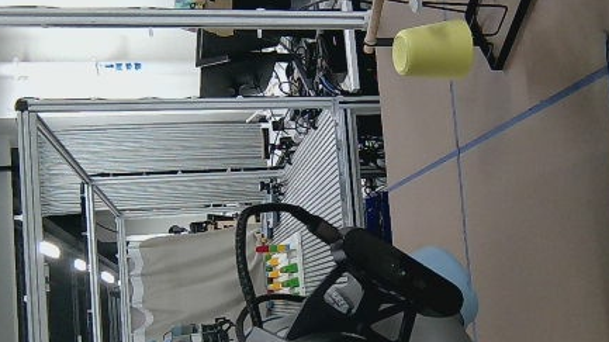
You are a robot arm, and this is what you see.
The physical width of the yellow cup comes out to 2.5 in.
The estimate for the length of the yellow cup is 4.0 in.
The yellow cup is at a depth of 31.8 in.
